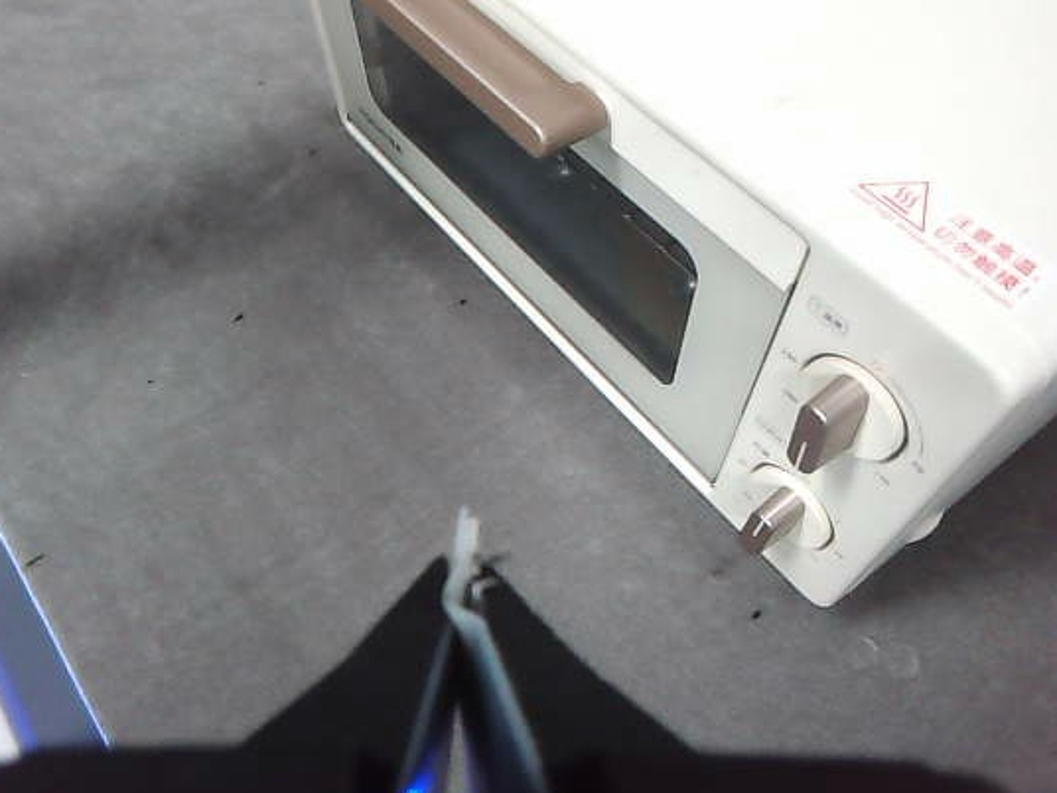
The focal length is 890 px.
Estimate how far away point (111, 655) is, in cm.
39.8
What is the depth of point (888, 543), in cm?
29.7
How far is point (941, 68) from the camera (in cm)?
25.7
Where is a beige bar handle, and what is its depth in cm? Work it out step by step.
Pixel: (541, 109)
Opposite edges: (431, 66), (478, 12)
Apparent size = sqrt((478 - 431)^2 + (66 - 12)^2) = 72 px
Physical size ≈ 2.4 cm
Distance from the camera = focal length * physical size / apparent size = 890 * 2.4 / 72 = 29.7 cm
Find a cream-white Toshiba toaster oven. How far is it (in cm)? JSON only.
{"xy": [766, 174], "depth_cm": 24.2}
